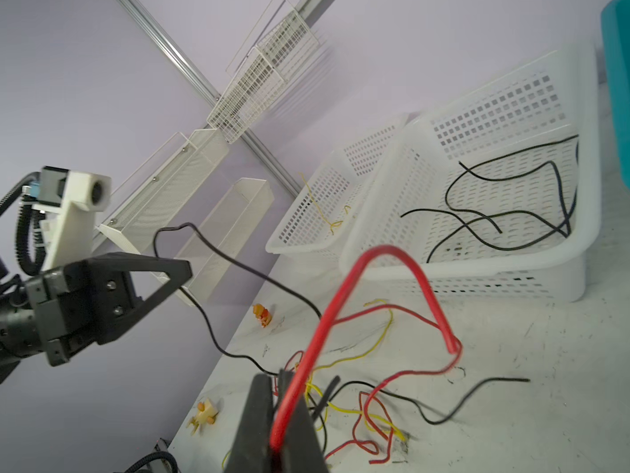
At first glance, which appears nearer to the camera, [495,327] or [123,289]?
[123,289]

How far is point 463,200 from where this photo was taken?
1.667 feet

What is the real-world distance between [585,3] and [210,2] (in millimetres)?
679

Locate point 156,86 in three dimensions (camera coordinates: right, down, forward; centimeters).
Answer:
(-44.0, -39.0, 75.6)

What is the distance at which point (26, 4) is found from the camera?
0.579 metres

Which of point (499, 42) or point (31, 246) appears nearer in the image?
point (31, 246)

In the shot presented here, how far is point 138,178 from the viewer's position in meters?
0.693

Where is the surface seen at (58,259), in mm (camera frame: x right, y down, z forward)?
(-212, 19, 221)

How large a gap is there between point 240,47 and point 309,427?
816mm

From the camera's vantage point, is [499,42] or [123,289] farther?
[499,42]

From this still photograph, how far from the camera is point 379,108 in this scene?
687 millimetres

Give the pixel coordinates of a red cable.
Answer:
(387, 250)

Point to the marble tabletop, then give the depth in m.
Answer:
(590,397), 0.279 m

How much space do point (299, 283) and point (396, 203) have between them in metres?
0.291

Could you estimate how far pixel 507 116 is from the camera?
500mm

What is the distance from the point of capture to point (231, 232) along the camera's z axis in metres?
0.671

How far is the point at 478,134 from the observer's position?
0.537 meters

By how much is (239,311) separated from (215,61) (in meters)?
0.651

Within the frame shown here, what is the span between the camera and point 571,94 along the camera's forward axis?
443mm
